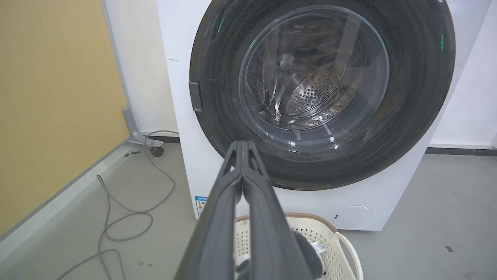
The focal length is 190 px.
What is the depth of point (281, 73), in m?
0.427
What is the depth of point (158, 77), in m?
0.972
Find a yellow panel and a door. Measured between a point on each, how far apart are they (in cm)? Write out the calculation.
Yellow panel: pixel (50, 97), depth: about 64.5 cm
Door: pixel (419, 97), depth: about 34.2 cm
Offset across the image: about 102.4 cm
Depth offset = 64.5 - 34.2 = 30.3 cm
Distance = sqrt(offset across the image^2 + depth offset^2) = sqrt(102.4^2 + 30.3^2) = 106.8 cm
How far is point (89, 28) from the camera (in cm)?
76.0
